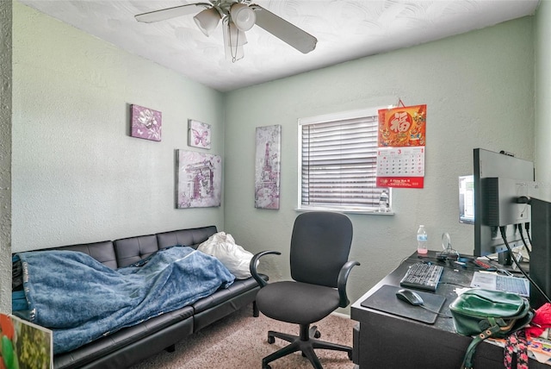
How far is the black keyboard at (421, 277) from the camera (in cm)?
144.0
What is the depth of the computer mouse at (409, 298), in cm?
114.0
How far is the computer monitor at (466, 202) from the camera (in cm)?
197.7
